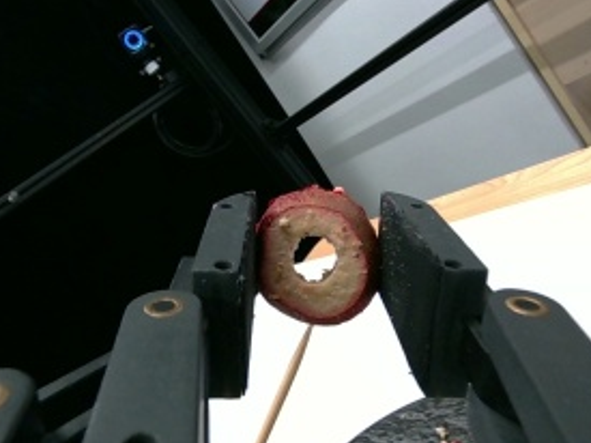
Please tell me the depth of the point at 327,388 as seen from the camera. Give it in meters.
0.356 meters
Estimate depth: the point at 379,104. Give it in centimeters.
168.0 centimeters
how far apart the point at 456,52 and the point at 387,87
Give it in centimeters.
25.9 centimeters
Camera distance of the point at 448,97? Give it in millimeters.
1536 millimeters
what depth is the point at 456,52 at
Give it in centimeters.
144.5 centimeters
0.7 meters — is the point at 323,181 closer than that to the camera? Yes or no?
no
